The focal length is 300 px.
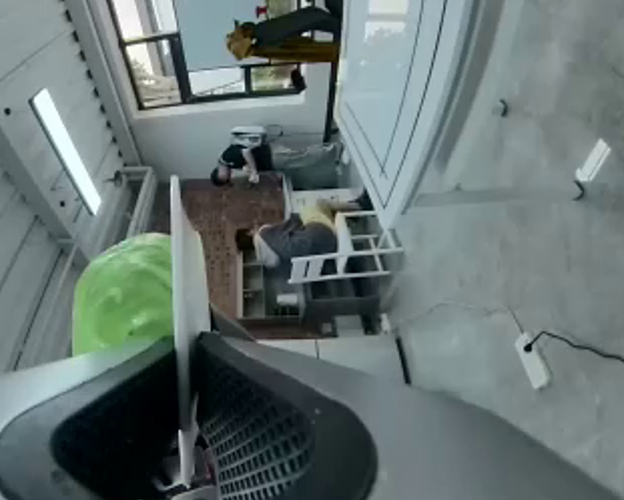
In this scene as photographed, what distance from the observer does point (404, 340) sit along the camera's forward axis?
2.497m

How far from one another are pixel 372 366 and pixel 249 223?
2043 millimetres

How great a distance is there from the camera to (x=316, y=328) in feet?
10.676

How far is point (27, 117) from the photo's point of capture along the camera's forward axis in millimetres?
1472

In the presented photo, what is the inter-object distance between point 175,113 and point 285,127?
4.546ft

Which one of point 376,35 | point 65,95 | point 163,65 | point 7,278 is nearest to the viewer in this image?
point 376,35

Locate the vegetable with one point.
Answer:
(125, 296)

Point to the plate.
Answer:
(183, 278)

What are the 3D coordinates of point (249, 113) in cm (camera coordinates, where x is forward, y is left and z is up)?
(333.1, 66.0, 160.7)

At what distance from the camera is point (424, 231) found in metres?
2.116

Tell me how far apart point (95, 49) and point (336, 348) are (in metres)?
3.638

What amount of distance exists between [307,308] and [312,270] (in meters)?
0.714

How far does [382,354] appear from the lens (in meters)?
2.496

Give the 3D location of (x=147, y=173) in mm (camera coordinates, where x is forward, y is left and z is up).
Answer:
(3351, 2035, 940)

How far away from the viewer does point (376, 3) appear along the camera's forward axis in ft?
2.164

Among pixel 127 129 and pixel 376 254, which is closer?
pixel 376 254

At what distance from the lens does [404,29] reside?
60.3cm

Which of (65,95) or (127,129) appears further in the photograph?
(127,129)

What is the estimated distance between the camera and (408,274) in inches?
93.64
